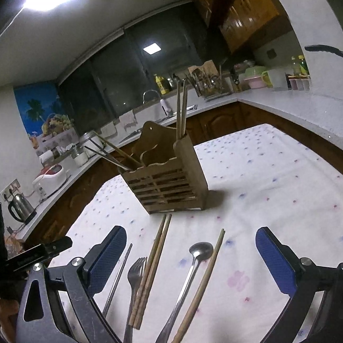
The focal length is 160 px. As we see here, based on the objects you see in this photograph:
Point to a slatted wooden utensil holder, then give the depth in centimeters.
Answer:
(169, 182), 29.2 centimeters

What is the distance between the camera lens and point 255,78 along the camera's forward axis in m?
1.186

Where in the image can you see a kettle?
(20, 207)

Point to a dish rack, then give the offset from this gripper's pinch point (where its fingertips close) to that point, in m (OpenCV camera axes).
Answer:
(210, 84), offset (0.335, -0.888, 1.250)

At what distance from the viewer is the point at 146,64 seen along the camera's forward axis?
66.56 inches

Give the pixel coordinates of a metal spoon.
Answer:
(194, 261)

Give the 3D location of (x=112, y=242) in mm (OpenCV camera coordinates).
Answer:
(-38, 43, 90)

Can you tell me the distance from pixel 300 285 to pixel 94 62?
260.8 cm

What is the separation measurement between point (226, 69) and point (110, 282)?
5.730ft

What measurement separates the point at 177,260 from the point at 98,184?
1.428 metres

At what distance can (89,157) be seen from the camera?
5.740ft

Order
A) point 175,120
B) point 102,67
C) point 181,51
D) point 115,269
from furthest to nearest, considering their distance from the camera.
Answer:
point 102,67
point 181,51
point 175,120
point 115,269

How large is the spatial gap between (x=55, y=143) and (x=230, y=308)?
234.0cm

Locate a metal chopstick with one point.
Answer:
(117, 277)

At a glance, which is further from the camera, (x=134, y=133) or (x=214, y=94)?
(x=134, y=133)

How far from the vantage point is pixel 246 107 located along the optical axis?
958mm

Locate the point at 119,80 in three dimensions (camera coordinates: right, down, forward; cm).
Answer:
(-71.0, -119.6, 183.1)

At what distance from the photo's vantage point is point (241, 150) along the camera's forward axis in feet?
1.407

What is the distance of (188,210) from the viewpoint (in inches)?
12.39

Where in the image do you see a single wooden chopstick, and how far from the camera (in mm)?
[205,280], 173 mm

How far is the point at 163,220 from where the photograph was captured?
0.319 m

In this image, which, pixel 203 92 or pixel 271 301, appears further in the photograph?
pixel 203 92

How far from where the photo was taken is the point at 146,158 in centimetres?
29.5
